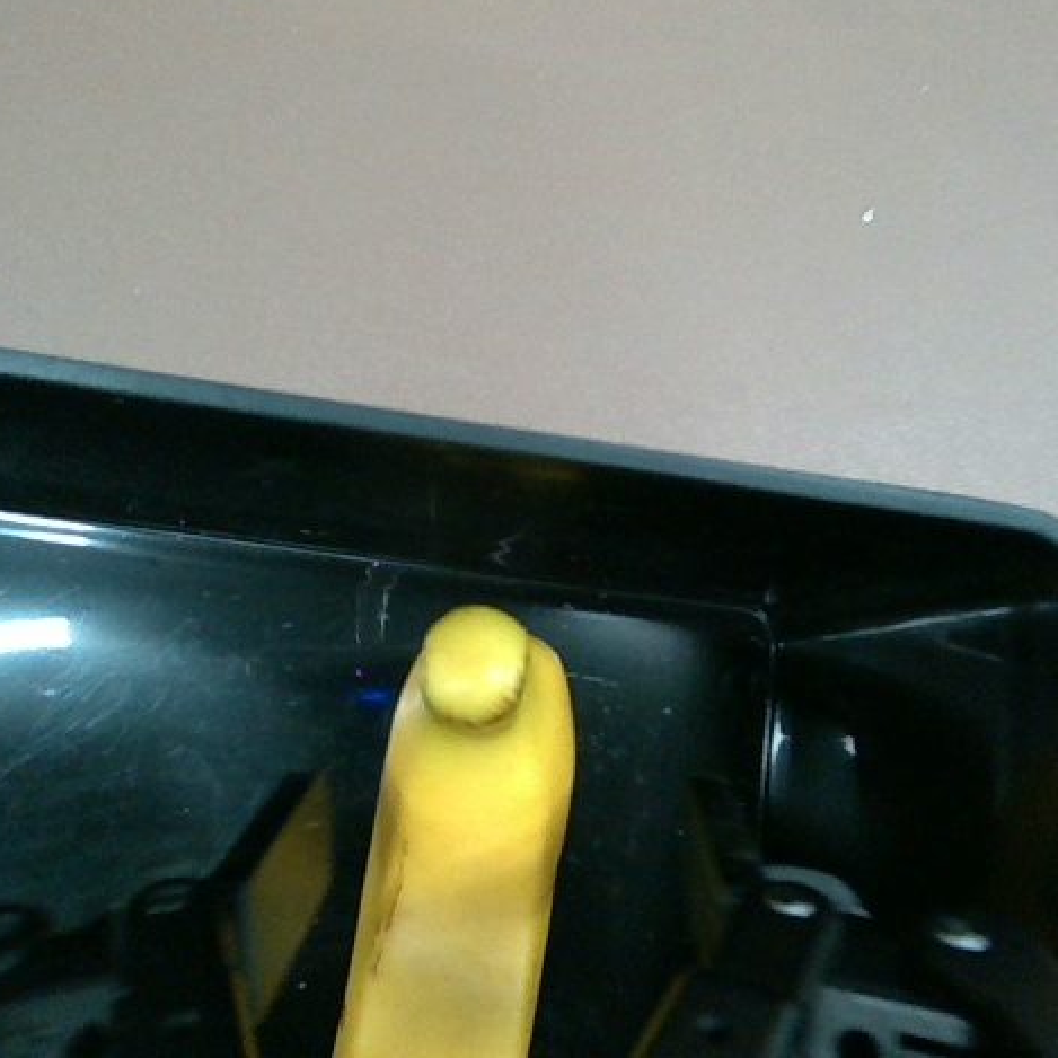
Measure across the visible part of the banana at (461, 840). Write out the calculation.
True size ≈ 3.4 cm
Opposite edges: (375, 825), (559, 858)
Size in the image = √((559 - 375)² + (858 - 825)²) = 187 px
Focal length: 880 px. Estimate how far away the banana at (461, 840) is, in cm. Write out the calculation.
Distance from the camera = focal length × true size / size in the image = 880 × 3.4 / 187 = 16.0 cm
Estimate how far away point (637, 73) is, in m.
0.242
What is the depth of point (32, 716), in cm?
19.3
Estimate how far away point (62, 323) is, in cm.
20.7
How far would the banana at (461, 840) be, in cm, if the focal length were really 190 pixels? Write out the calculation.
Distance from the camera = focal length × true size / size in the image = 190 × 3.4 / 187 = 3.5 cm
